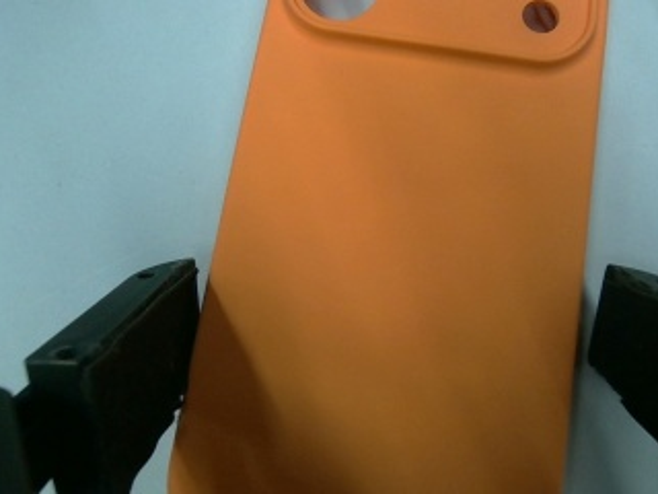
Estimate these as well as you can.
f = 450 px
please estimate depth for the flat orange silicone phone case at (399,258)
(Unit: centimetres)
8.9 cm.
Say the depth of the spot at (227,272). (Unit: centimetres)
9.1 cm.
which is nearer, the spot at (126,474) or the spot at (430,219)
The spot at (126,474).
